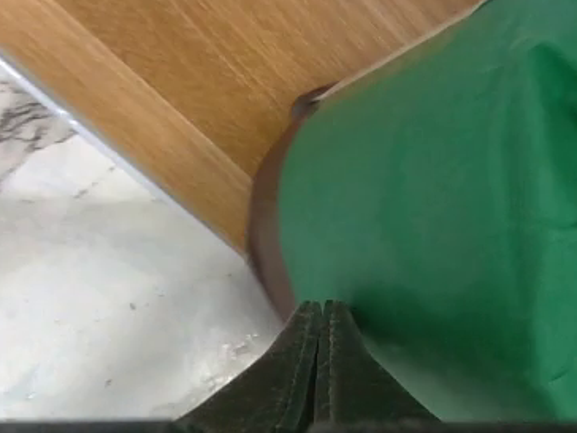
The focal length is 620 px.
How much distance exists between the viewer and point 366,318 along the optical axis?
0.450ft

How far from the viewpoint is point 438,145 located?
10.5cm

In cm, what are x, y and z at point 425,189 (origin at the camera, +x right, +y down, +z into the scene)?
(2.4, -0.5, 10.9)

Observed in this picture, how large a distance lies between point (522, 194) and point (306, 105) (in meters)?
0.122

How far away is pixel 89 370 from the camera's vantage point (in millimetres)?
193

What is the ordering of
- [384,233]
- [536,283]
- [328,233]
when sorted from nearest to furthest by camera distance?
1. [536,283]
2. [384,233]
3. [328,233]

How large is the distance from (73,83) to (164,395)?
9.9 cm

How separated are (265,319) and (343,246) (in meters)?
0.081

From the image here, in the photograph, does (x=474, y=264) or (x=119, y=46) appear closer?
(x=474, y=264)

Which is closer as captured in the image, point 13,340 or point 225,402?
point 225,402

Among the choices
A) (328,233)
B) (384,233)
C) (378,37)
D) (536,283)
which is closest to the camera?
(536,283)

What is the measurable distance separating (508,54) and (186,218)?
0.135 metres

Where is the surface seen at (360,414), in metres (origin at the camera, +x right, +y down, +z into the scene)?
(0.010, 0.026, 0.080)

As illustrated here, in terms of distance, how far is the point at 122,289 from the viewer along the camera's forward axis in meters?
0.198

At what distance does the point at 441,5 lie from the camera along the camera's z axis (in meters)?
0.231

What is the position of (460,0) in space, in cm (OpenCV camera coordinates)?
(6.6, -8.2, 23.5)

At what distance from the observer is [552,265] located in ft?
0.283

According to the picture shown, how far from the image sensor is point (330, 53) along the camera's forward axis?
21.4 cm

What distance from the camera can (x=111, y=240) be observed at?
7.78 inches

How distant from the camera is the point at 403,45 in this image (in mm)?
224

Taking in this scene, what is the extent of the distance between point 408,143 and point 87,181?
0.117m

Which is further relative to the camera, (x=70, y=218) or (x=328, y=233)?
(x=70, y=218)

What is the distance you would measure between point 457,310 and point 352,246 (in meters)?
0.036
